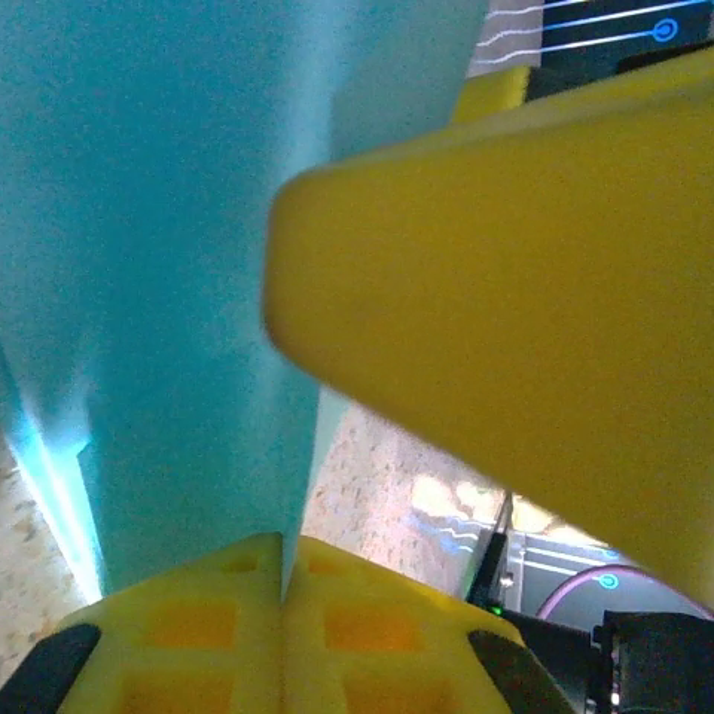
the light-blue paper seen at column 156, row 269 distance from lens ... 8.1 centimeters
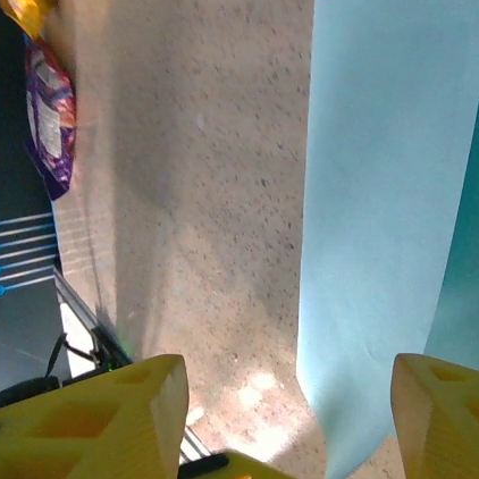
the sheet seen at column 405, row 162 distance from lens ... 17.4 centimeters
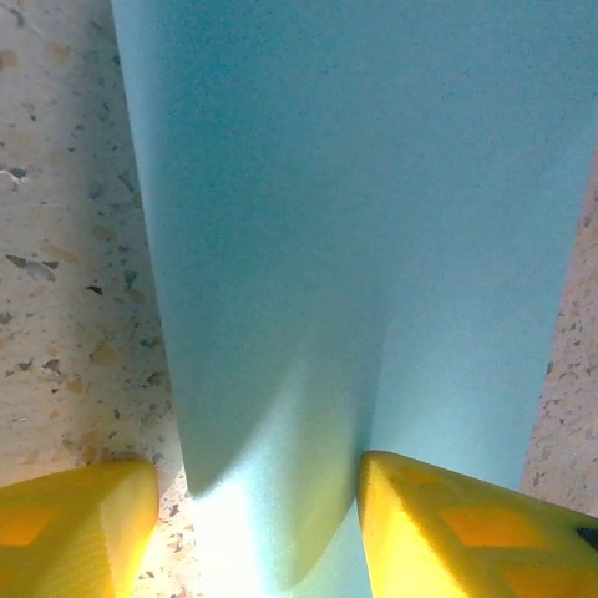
the paper seen at column 368, row 224 distance from lens ... 8.2 centimeters
